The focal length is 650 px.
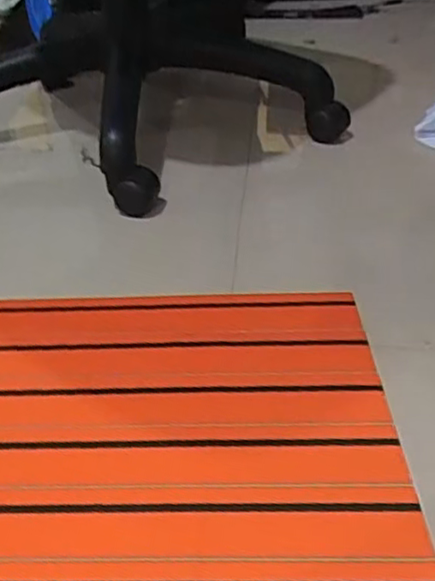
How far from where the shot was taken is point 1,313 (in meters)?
0.663

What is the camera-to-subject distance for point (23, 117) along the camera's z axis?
3.606ft

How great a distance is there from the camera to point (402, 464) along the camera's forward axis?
0.520 metres

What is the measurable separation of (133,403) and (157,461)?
0.058 m

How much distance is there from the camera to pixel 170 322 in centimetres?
65.2

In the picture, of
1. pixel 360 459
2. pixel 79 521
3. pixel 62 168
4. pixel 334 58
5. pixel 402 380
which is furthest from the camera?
pixel 334 58

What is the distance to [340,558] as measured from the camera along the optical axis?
45.4 cm

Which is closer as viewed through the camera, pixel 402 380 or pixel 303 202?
pixel 402 380

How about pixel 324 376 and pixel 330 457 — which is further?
pixel 324 376

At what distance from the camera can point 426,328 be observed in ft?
2.151

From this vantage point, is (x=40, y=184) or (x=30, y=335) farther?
(x=40, y=184)

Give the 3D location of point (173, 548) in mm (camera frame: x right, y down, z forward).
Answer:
(-32, 184, 459)

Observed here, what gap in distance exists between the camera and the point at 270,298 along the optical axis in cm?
68.2

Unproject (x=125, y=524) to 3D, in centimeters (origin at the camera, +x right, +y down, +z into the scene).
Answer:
(-6.7, 17.0, 46.5)

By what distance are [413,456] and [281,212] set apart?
50.1 cm

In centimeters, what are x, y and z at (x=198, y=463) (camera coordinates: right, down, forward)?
(-1.6, 13.8, 51.8)

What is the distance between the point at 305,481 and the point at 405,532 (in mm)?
79

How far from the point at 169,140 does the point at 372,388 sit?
67.9 cm

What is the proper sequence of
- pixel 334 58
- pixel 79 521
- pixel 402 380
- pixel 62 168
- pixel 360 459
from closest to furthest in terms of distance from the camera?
pixel 79 521 → pixel 360 459 → pixel 402 380 → pixel 62 168 → pixel 334 58

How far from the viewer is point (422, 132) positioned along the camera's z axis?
0.999m

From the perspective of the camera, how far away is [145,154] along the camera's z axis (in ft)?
3.779

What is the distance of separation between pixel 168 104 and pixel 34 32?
322 mm

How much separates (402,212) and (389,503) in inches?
22.83
